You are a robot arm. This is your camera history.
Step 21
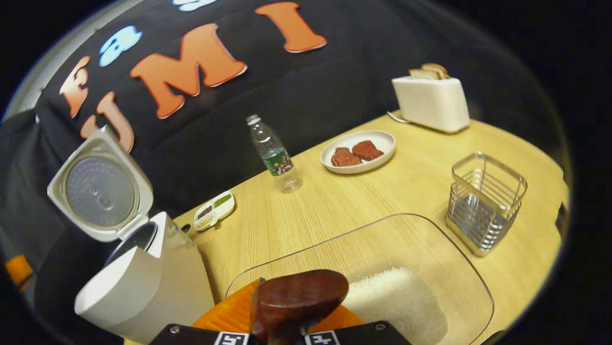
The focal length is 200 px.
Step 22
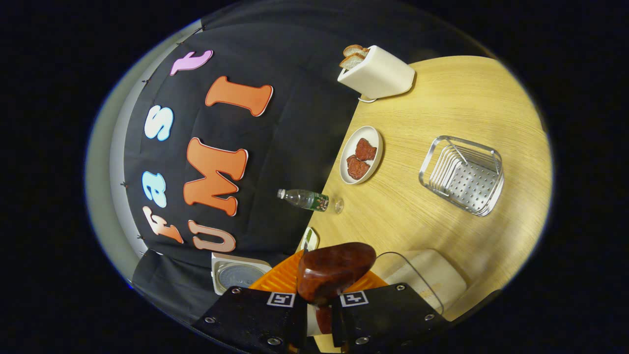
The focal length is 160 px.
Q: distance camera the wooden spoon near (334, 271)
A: 63 millimetres
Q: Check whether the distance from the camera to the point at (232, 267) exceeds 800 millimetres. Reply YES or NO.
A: NO
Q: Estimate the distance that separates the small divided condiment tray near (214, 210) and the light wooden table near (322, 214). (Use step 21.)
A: 375 millimetres
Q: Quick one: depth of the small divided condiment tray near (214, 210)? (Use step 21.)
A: 559 millimetres
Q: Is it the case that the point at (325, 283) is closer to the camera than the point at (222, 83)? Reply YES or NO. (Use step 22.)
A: YES
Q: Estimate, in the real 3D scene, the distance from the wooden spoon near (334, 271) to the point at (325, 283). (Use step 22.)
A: 10 millimetres
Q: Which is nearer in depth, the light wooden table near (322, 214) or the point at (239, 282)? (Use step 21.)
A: The point at (239, 282)
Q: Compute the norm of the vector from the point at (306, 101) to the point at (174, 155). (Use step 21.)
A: 521 millimetres
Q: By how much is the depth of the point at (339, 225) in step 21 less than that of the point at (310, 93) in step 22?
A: 249 millimetres
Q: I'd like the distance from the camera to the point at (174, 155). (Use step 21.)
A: 599 millimetres
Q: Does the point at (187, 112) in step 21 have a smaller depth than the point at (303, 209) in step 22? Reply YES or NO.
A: YES
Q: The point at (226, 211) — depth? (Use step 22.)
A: 683 millimetres
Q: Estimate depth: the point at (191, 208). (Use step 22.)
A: 620 millimetres
